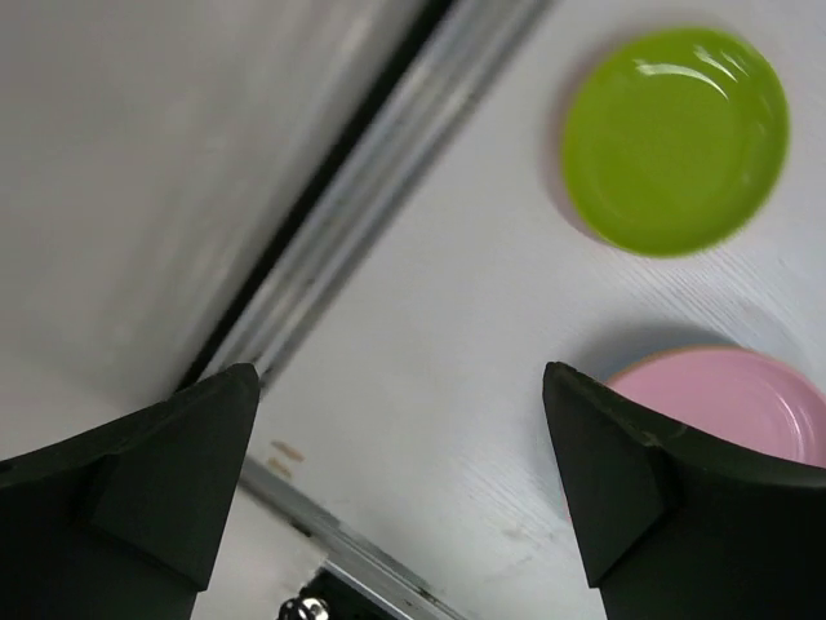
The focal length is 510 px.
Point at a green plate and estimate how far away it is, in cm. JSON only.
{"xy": [675, 136], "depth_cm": 35.4}
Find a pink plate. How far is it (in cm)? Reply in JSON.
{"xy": [729, 393], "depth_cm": 37.9}
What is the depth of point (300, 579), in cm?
46.9
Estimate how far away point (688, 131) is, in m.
0.352
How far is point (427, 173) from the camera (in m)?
0.384
